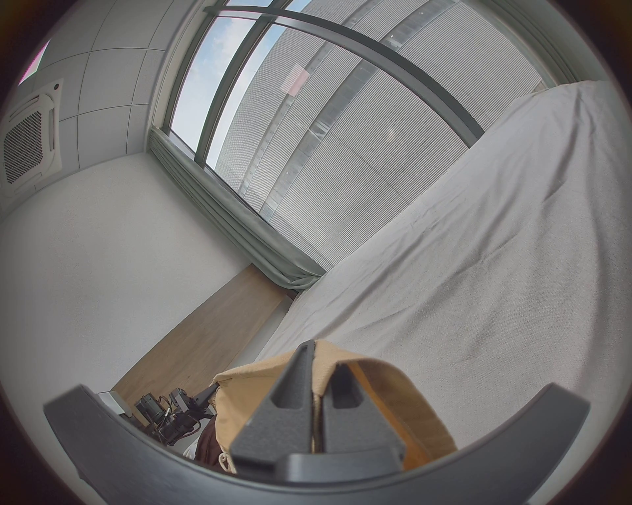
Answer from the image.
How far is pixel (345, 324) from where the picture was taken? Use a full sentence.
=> In camera coordinates, pixel (345, 324) has a depth of 1.5 feet.
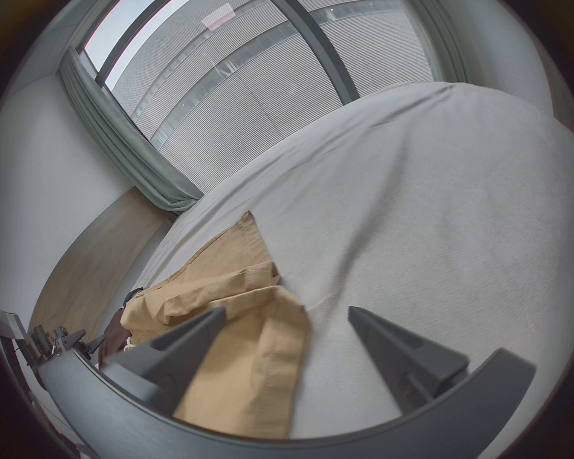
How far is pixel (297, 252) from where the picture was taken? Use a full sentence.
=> In camera coordinates, pixel (297, 252) has a depth of 0.5 feet.
